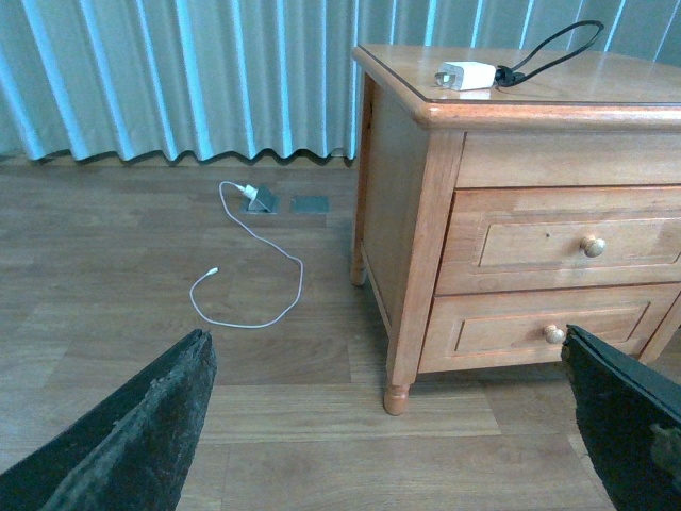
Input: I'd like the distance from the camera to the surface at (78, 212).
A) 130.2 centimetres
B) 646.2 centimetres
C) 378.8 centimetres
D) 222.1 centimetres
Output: A) 130.2 centimetres
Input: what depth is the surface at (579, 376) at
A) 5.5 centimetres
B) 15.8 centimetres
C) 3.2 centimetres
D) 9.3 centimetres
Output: D) 9.3 centimetres
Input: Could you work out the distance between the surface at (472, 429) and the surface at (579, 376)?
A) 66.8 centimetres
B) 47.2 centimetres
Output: A) 66.8 centimetres
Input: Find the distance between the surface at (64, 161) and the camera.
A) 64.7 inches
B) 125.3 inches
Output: A) 64.7 inches
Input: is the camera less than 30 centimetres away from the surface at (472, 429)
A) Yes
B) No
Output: B) No
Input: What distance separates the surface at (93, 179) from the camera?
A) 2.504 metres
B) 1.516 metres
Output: B) 1.516 metres
